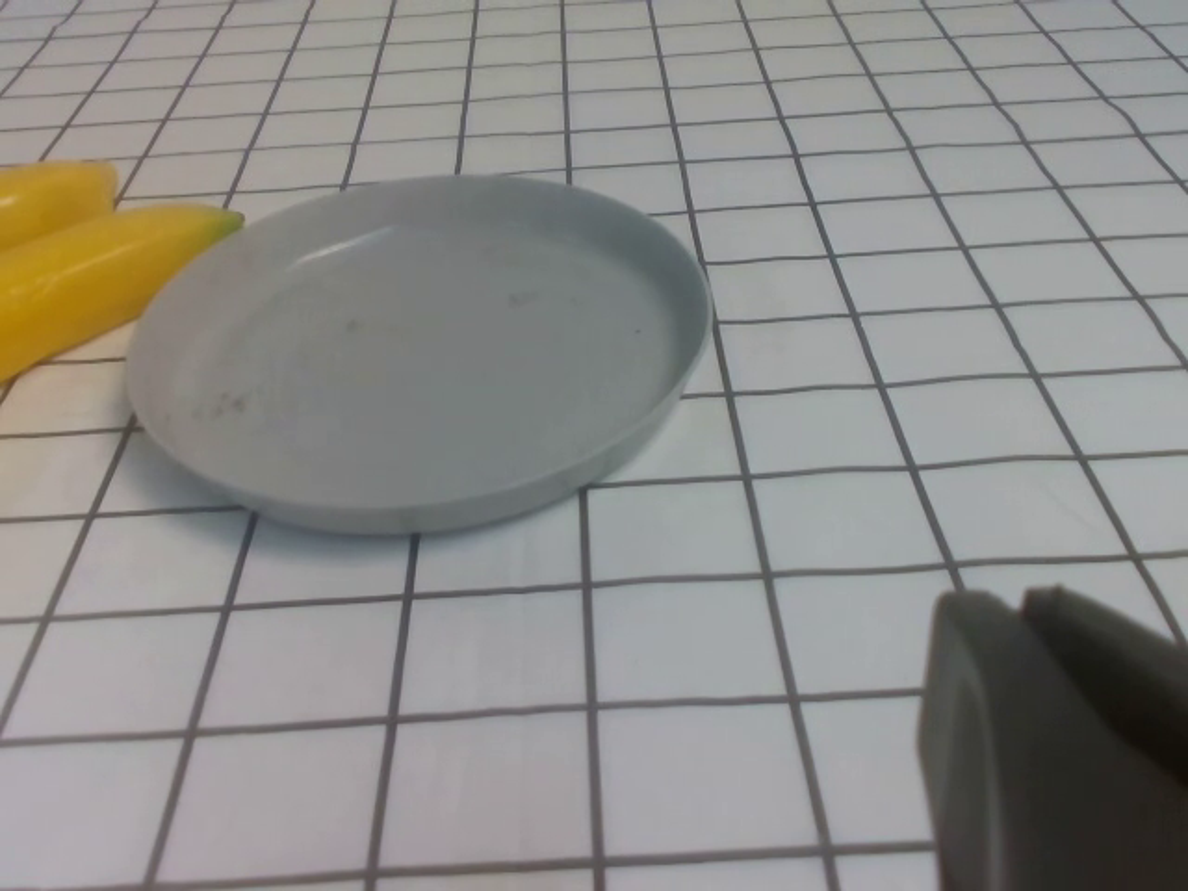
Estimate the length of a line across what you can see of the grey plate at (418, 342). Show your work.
True size ~ 18.6 cm
Edges: (129, 355), (702, 355)
Size in the image = 702 - 129 = 573 px
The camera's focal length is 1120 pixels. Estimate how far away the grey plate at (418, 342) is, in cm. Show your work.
Distance = focal length * true size / size in the image = 1120 * 18.6 / 573 = 36.4 cm
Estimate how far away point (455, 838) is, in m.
0.25
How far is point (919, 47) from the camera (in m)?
0.58
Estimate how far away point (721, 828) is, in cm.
24.6
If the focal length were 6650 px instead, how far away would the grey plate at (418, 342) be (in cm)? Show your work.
Distance = focal length * true size / size in the image = 6650 * 18.6 / 573 = 215.9 cm
